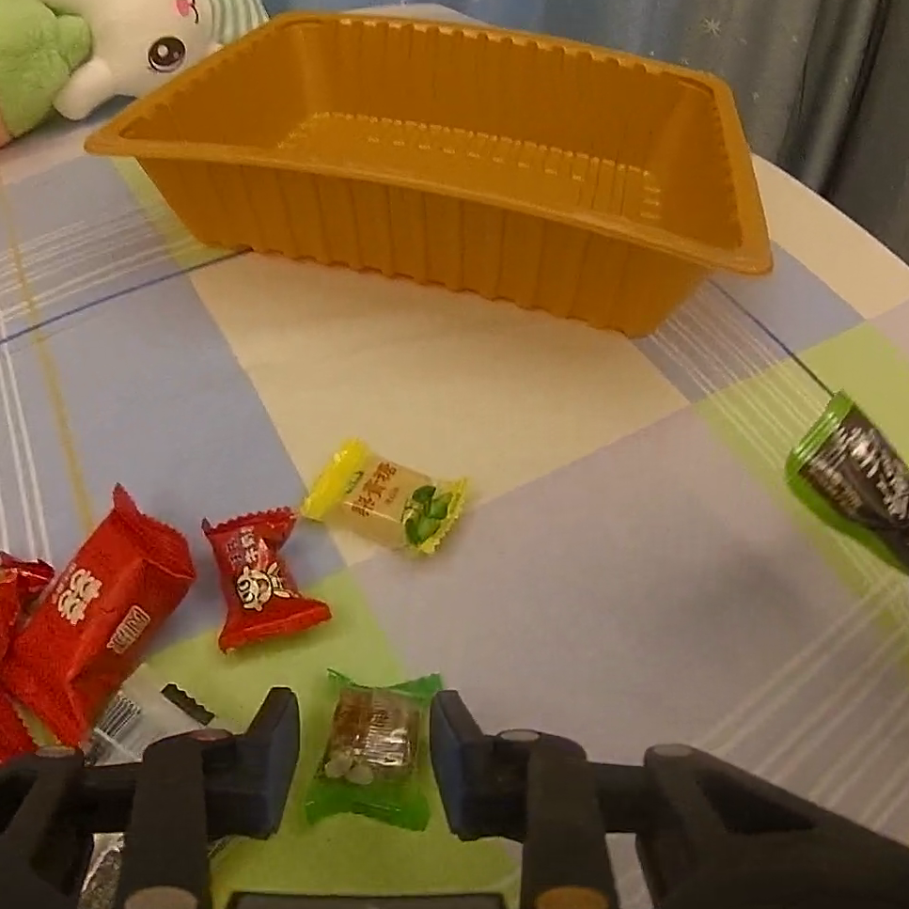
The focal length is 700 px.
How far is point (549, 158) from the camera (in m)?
0.347
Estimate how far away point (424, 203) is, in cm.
23.0
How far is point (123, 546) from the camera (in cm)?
17.9
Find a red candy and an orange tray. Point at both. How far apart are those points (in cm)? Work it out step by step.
Red candy: pixel (268, 606), depth ≈ 18.6 cm
Orange tray: pixel (571, 179), depth ≈ 33.4 cm
Gap in the image plane ≈ 25.2 cm
Depth gap = 33.4 − 18.6 = 14.8 cm
Straight-line distance = √(gap in the image plane² + depth gap²) = √(25.2² + 14.8²) = 29.2 cm
